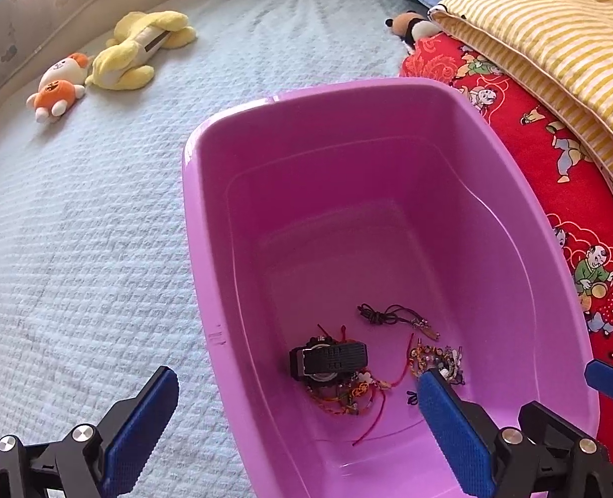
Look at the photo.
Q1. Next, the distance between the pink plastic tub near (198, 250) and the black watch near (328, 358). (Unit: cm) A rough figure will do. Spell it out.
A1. seventeen centimetres

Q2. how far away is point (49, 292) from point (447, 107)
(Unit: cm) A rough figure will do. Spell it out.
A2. fifty-eight centimetres

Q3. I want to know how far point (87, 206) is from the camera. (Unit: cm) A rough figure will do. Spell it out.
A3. forty-one centimetres

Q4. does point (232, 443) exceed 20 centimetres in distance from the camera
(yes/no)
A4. yes

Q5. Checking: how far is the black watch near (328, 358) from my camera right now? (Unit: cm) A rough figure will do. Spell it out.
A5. twenty-eight centimetres

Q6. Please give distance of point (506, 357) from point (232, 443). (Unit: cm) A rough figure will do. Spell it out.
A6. thirty-one centimetres

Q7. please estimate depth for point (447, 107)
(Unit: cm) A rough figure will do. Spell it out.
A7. twenty-five centimetres

